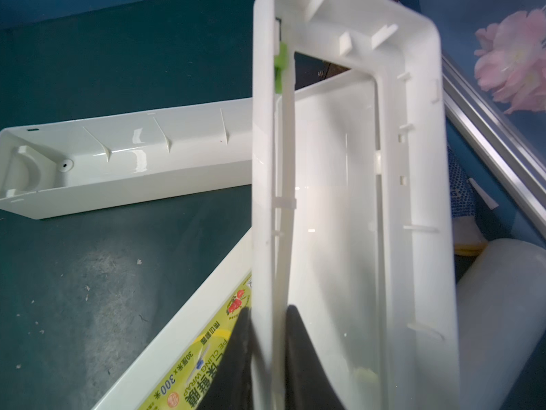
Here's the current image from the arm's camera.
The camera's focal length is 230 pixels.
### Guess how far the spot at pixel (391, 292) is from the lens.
11.4 cm

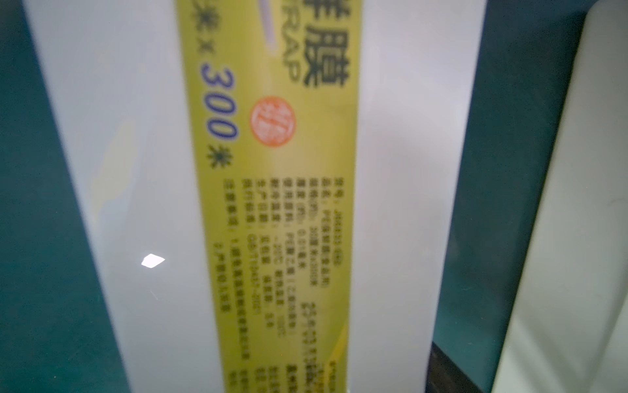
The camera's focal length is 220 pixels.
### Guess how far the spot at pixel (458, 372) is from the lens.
6.8 cm

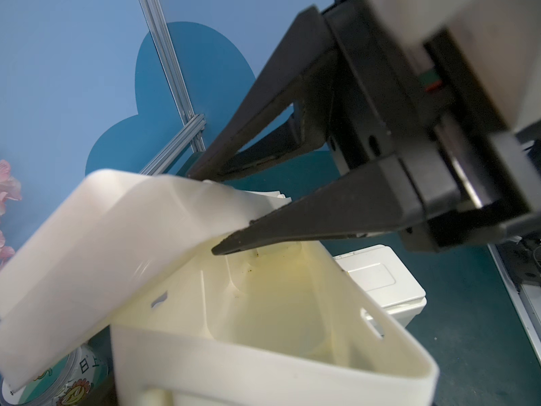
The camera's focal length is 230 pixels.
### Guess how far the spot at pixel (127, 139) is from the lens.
52.4 cm

